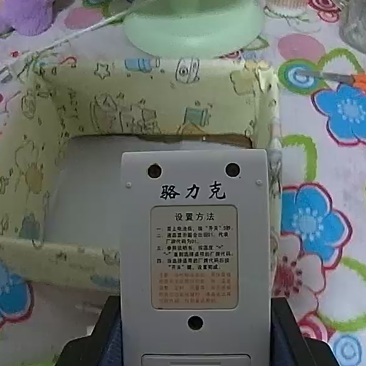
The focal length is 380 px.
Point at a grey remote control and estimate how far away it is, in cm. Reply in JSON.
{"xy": [194, 283], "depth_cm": 10.4}
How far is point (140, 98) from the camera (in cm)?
29.1
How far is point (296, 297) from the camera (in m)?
0.28
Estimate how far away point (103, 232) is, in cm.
29.8
